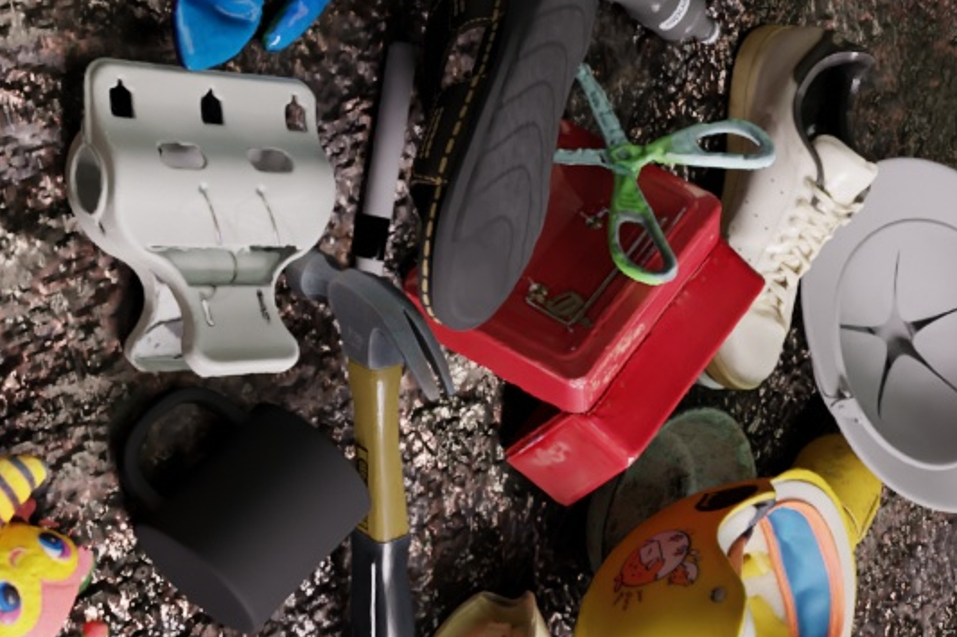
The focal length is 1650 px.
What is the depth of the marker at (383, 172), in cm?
86.5
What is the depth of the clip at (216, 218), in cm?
77.1
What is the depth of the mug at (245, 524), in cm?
81.2
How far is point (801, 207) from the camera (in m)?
1.019
